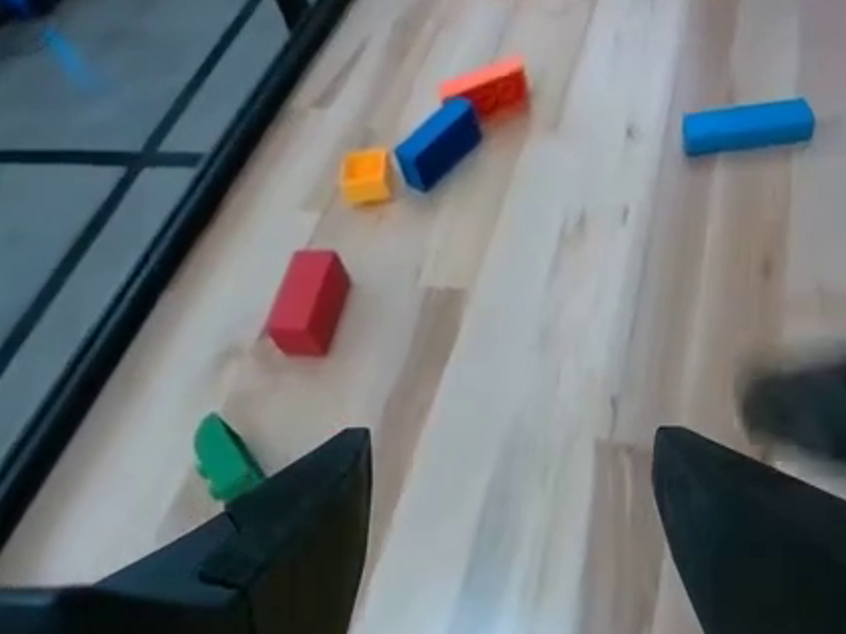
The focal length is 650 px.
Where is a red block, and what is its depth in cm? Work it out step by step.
Pixel: (305, 318)
Opposite edges: (292, 353), (326, 250)
Size in pixels = √((326 - 292)² + (353 - 250)²) = 108 px
True size ≈ 6.7 cm
Depth = focal length × true size / size in pixels = 650 × 6.7 / 108 = 40.3 cm
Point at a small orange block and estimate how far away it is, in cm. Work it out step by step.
Pixel: (367, 167)
Opposite edges: (365, 149), (365, 203)
Size in pixels = 203 - 149 = 54 px
True size ≈ 4.0 cm
Depth = focal length × true size / size in pixels = 650 × 4.0 / 54 = 48.1 cm
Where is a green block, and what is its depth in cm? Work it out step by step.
Pixel: (229, 468)
Opposite edges: (199, 472), (244, 442)
Size in pixels = √((244 - 199)² + (472 - 442)²) = 54 px
True size ≈ 2.7 cm
Depth = focal length × true size / size in pixels = 650 × 2.7 / 54 = 32.5 cm
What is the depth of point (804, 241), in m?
0.368
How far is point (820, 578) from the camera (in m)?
0.065
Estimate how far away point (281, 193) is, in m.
0.497
